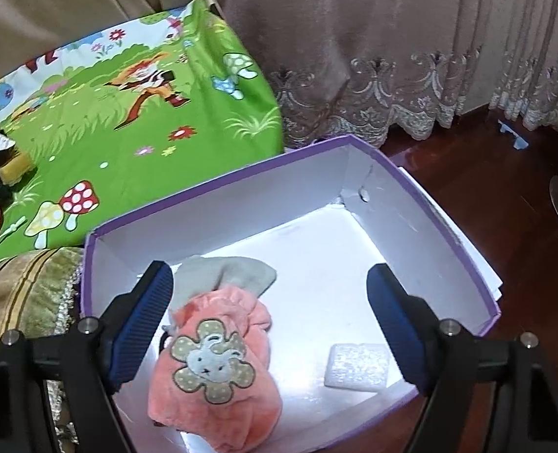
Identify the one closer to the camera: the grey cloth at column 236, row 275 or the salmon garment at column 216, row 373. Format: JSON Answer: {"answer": "salmon garment"}
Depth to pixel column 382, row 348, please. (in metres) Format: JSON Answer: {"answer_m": 0.288}
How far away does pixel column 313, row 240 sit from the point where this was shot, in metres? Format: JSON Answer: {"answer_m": 0.372}
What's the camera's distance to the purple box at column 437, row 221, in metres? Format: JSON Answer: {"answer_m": 0.245}
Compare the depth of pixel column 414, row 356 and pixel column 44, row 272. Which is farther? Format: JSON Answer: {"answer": "pixel column 44, row 272"}
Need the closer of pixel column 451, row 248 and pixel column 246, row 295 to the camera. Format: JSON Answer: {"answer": "pixel column 451, row 248"}
